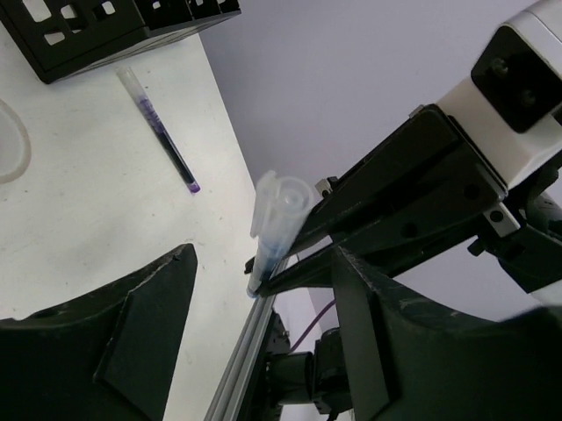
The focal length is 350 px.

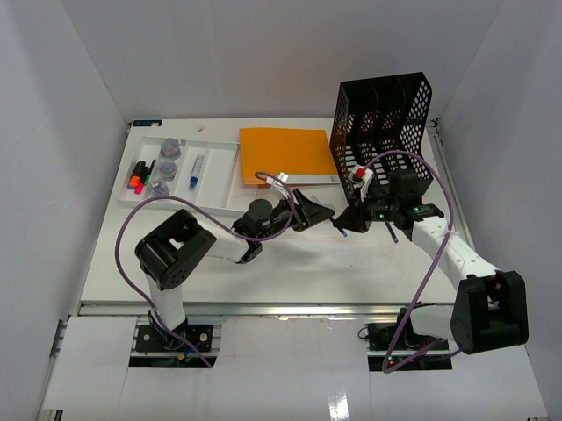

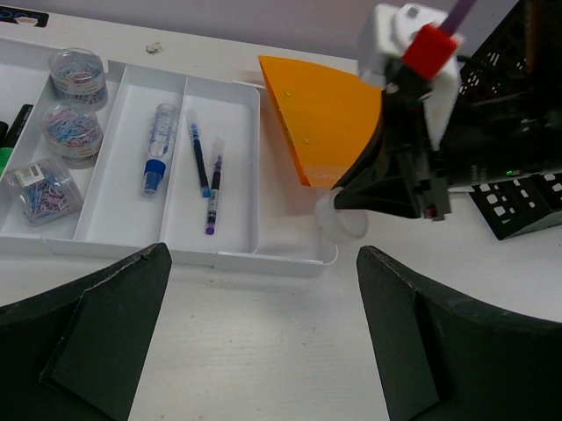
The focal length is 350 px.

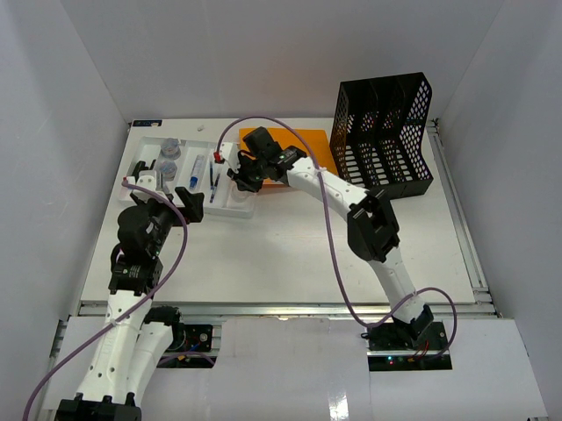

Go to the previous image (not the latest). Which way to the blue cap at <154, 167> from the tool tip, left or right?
left

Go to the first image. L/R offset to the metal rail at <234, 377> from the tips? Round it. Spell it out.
left four centimetres

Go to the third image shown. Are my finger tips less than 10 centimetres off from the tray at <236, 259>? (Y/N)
N

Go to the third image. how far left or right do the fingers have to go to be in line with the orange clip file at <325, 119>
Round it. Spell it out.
right seven centimetres

